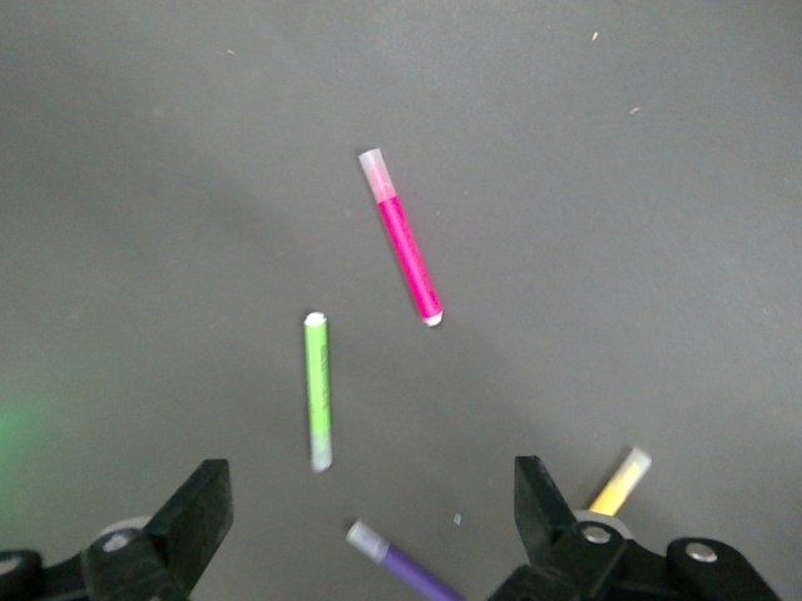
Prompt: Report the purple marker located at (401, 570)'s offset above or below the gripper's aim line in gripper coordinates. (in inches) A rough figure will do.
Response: Move the gripper 7 inches down.

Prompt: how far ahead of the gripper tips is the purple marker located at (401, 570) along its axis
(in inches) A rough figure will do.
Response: Around 9 inches forward.

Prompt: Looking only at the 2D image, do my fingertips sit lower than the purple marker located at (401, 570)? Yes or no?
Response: No.

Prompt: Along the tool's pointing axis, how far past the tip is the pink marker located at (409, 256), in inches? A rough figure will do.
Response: I'd say 8 inches.

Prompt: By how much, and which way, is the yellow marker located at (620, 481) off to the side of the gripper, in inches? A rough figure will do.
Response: Best guess: 7 inches right.

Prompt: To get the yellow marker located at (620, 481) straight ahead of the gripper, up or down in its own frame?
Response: The gripper should go down.

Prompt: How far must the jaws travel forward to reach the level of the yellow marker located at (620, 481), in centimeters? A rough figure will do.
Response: The yellow marker located at (620, 481): 21 centimeters.

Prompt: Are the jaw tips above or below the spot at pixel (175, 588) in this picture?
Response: In the picture, the jaw tips are above the spot at pixel (175, 588).

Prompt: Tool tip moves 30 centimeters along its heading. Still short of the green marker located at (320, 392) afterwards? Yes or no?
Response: No

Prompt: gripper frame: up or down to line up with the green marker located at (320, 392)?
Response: Move down.

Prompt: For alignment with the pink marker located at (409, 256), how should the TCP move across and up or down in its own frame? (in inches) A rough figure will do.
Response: Shift 1 inch right and 3 inches up.

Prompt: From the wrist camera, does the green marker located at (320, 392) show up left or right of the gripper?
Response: Hmm, left.

